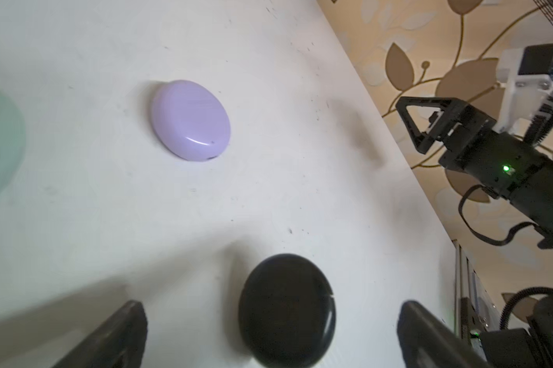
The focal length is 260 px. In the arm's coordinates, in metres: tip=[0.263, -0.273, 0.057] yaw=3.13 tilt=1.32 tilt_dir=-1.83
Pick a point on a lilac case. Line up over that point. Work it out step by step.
Lilac case: at (189, 120)
Spot straight below the gripper: (199, 342)
Offset right in the picture ≈ -0.042 m
Offset up in the picture ≈ 0.093 m
Picture right, in the arm's axes = (cos(yaw), sin(yaw)) = (cos(3.13), sin(3.13)) = (-1.000, 0.012)
Picture up, in the arm's axes = (-sin(yaw), cos(yaw)) = (-0.012, -1.000)
Move = offset right × picture right + offset up × picture up = -0.042 × (-1.000, 0.012) + 0.093 × (-0.012, -1.000) = (0.041, -0.094) m
New position = tip + move = (0.263, -0.273) + (0.041, -0.094) = (0.304, -0.367) m
Distance to move = √(0.041² + (-0.094)²) = 0.103 m
Lined up before moving (within 0.02 m)? 0.103 ≥ 0.02, so no
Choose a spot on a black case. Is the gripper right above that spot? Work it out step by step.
Black case: at (287, 312)
Spot straight below the gripper: (199, 342)
Offset right in the picture ≈ 0.027 m
Offset up in the picture ≈ 0.010 m
Picture right, in the arm's axes = (cos(yaw), sin(yaw)) = (cos(3.13), sin(3.13)) = (-1.000, 0.012)
Picture up, in the arm's axes = (-sin(yaw), cos(yaw)) = (-0.012, -1.000)
Move = offset right × picture right + offset up × picture up = 0.027 × (-1.000, 0.012) + 0.010 × (-0.012, -1.000) = (-0.027, -0.010) m
New position = tip + move = (0.263, -0.273) + (-0.027, -0.010) = (0.236, -0.283) m
Distance to move = √((-0.027)² + (-0.010)²) = 0.029 m
Lined up (within 0.02 m)? 0.029 ≥ 0.02, so no
